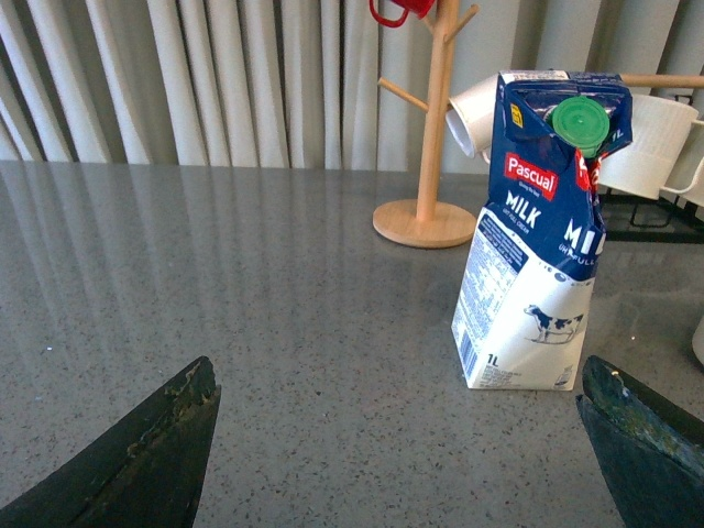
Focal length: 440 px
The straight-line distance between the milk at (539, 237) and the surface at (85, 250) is 0.449 metres.
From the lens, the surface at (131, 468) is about 0.067 metres away.
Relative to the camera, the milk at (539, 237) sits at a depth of 0.250 metres.
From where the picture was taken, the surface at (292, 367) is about 0.319 metres away.
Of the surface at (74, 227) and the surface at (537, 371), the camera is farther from the surface at (74, 227).
